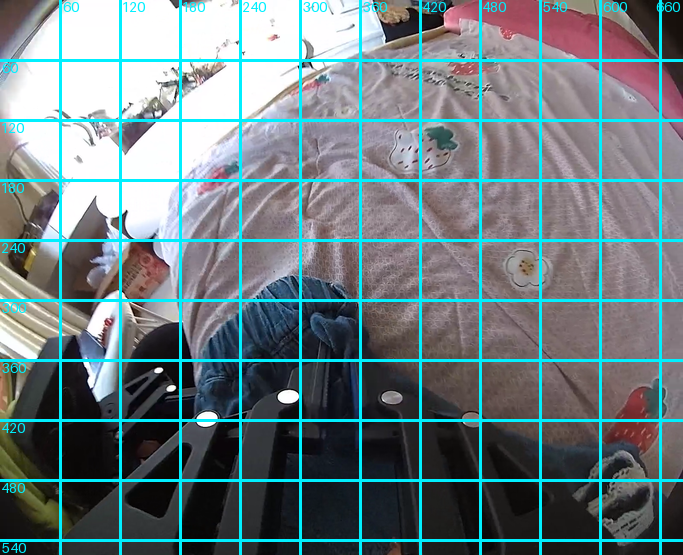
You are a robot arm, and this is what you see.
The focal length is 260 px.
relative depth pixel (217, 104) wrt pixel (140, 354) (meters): 0.647
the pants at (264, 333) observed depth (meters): 0.138
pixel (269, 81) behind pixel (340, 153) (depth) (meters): 0.665
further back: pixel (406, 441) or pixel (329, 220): pixel (329, 220)
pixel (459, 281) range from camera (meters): 0.158
